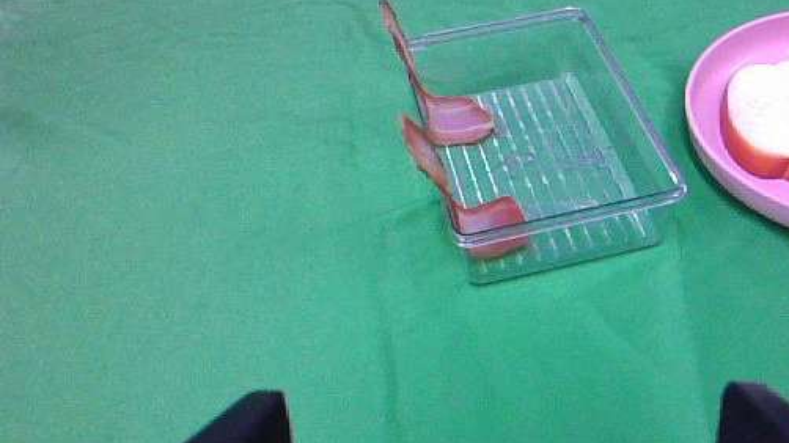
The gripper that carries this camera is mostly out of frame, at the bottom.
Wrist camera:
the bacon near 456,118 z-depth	54.1 centimetres
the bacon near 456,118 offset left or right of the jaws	2.4 centimetres to the left
